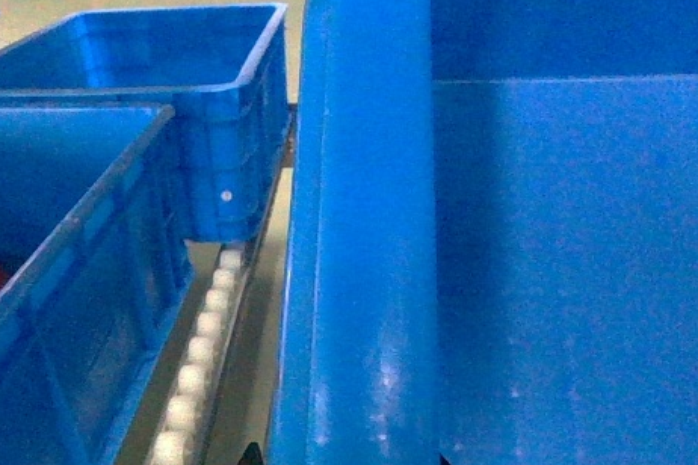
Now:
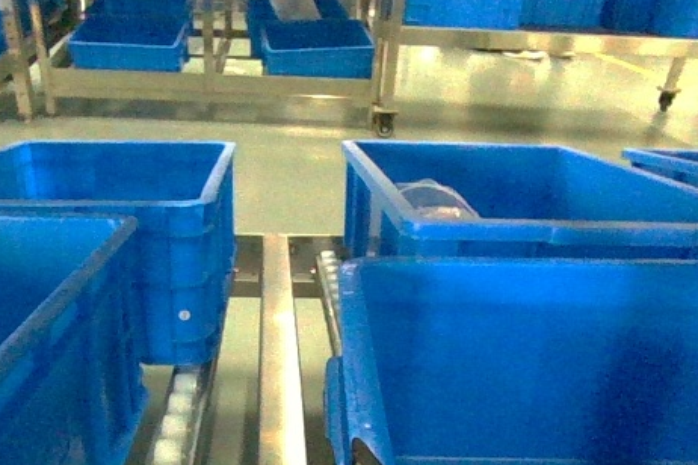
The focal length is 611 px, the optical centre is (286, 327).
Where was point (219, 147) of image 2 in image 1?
[271, 9]
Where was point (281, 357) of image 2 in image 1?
hidden
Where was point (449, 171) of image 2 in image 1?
hidden
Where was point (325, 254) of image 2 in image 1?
hidden
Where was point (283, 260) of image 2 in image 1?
hidden
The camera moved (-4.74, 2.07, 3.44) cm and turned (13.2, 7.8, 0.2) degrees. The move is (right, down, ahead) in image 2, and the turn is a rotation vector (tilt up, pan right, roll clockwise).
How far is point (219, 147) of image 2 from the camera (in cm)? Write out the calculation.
Same point in image 1: (271, 9)
Lens distortion: small
Corrected for the turn = (271, 9) rotated by (-13.2, -7.8, -0.2) degrees = (191, 169)
Shift in x = 191 − 219 = -28 px
Pixels from centre = 191 − 286 = -95 px
Depth = (focal length × move right − pixels from centre × move ahead) / shift = (611 × (-4.74) − (-95) × 3.44) / (-28) = (-2896.14 − (-326.8)) / (-28) = -2569.34 / (-28) = 91.8 cm
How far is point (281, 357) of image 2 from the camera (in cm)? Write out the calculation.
Same point in image 1: hidden, so can't triangulate
Depth by eye ≈ 63.2 cm
